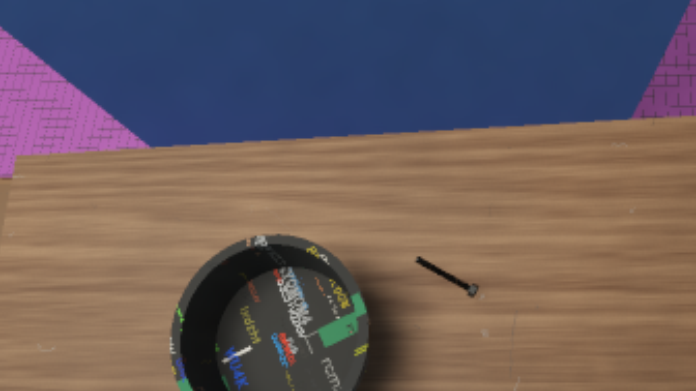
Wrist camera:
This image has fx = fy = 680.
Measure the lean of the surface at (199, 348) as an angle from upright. 8°
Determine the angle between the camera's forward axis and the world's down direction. 21°
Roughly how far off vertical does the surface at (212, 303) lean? 8°
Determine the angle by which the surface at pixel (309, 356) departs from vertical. 90°
